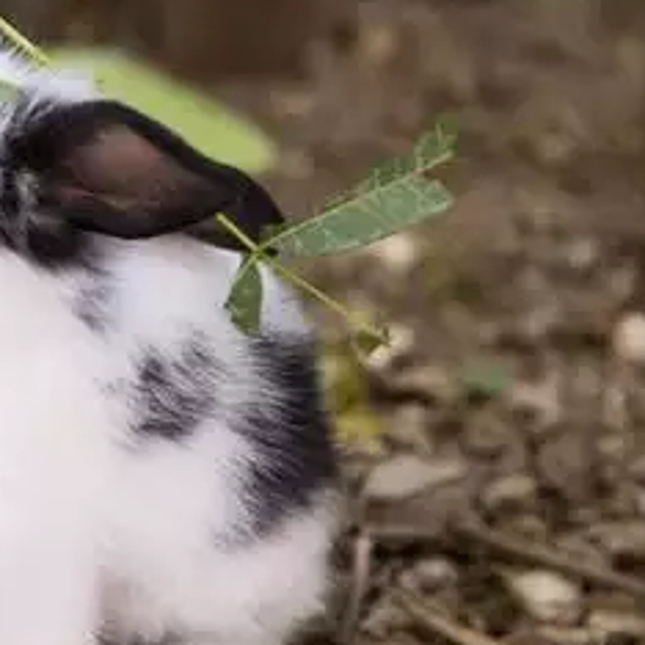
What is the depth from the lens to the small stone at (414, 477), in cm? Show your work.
Edges: (362, 495), (461, 461)
Actual span across the view ≈ 12.8 cm
Apparent span = √((461 − 362)² + (495 − 461)²) = 105 px
Focal length ≈ 2220 px
Distance from the camera = focal length × actual span / apparent span = 2220 × 12.8 / 105 = 270.6 cm
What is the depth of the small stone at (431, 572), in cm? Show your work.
Edges: (397, 580), (458, 570)
Actual span across the view ≈ 7.1 cm
Apparent span = √((458 − 397)² + (580 − 570)²) = 62 px
Distance from the camera = focal length × actual span / apparent span = 2220 × 7.1 / 62 = 254.2 cm
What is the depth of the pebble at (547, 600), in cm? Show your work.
Edges: (504, 583), (582, 594)
Actual span across the view ≈ 8.8 cm
Apparent span = √((582 − 504)² + (594 − 583)²) = 79 px
Distance from the camera = focal length × actual span / apparent span = 2220 × 8.8 / 79 = 247.3 cm
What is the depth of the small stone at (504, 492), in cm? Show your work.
Edges: (480, 492), (537, 490)
Actual span across the view ≈ 7.0 cm
Apparent span = √((537 − 480)² + (492 − 490)²) = 57 px
Distance from the camera = focal length × actual span / apparent span = 2220 × 7.0 / 57 = 272.6 cm
